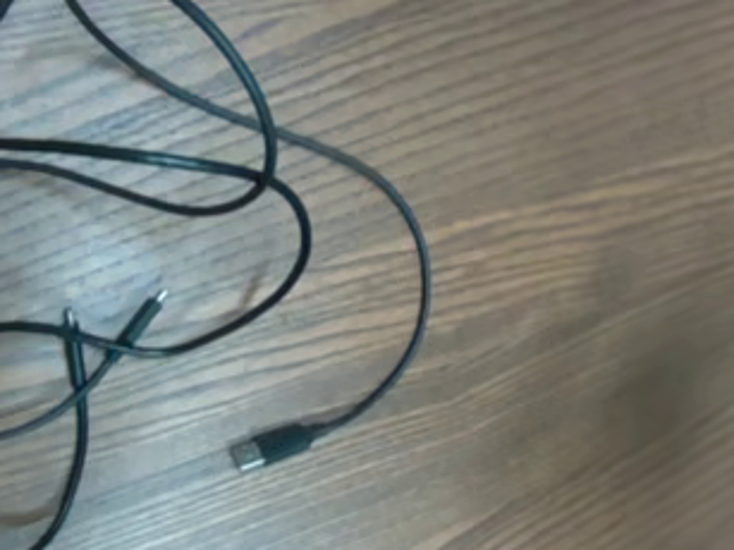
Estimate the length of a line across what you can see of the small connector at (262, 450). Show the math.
Real span ≈ 4.4 cm
Endpoints: (233, 461), (314, 431)
Apparent span = √((314 - 233)² + (461 - 431)²) = 86 px
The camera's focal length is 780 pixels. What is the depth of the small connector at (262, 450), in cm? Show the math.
Depth = focal length · real span / apparent span = 780 · 4.4 / 86 = 39.9 cm
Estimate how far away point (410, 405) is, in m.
0.424
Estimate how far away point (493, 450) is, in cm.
44.7
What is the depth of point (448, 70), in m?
0.412
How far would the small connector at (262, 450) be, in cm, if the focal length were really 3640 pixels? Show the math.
Depth = focal length · real span / apparent span = 3640 · 4.4 / 86 = 186.2 cm
